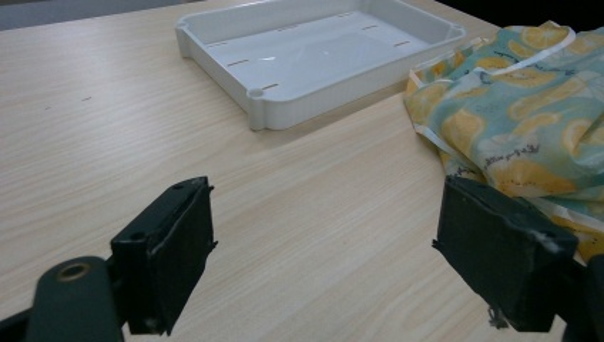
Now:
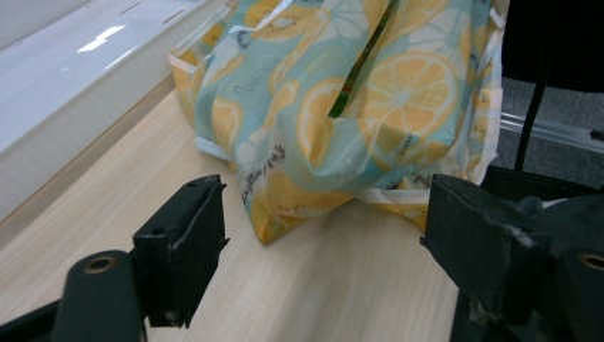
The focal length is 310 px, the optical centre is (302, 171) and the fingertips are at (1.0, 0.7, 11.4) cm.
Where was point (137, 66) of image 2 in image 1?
[386, 70]
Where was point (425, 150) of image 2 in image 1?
out of view
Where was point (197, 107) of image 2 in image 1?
[436, 110]
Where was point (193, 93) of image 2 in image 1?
[427, 100]
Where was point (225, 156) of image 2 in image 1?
[443, 146]
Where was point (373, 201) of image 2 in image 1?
[558, 215]
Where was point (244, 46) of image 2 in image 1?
[486, 82]
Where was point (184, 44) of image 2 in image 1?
[420, 67]
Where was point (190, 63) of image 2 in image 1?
[420, 80]
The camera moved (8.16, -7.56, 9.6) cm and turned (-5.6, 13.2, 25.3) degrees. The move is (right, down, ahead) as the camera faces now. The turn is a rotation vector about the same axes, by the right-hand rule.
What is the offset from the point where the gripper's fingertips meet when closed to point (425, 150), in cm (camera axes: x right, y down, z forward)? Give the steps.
In image 1: out of view, so can't triangulate
Depth by eye ~ 13.3 cm
Right of the camera = (x - centre x) * depth / focal length = (425 - 302) * 13.3 / 310 = 5.3 cm
Down from the camera = (y - centre y) * depth / focal length = (150 - 171) * 13.3 / 310 = -0.9 cm
Offset = (right, down, depth) - fingertips = (5.3, -0.9, 13.3) - (1.0, 0.7, 11.4) = (4.3, -1.6, 1.9) cm
Between the fingers? no
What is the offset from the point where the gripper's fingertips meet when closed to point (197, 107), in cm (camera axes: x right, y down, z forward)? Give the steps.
In image 1: (436, 110)
Lens distortion: small
Corrected for the turn = (436, 110) rotated by (5.6, -13.2, -25.3) degrees = (319, 48)
Disparity in x = 319 - 197 = 122 px
Pixels from centre = 319 - 302 = 17 px
Depth = (focal length * move right - pixels from centre * move ahead) / disparity = (310 * 8.16 - 17 * 9.6) / 122 = (2529.6 - 163.2) / 122 = 2366.4 / 122 = 19.4 cm
Right of the camera = (x - centre x) * depth / focal length = (197 - 302) * 19.4 / 310 = -6.6 cm
Down from the camera = (y - centre y) * depth / focal length = (107 - 171) * 19.4 / 310 = -4.0 cm
Offset = (right, down, depth) - fingertips = (-6.6, -4.0, 19.4) - (1.0, 0.7, 11.4) = (-7.6, -4.7, 8.0) cm
Between the fingers? no
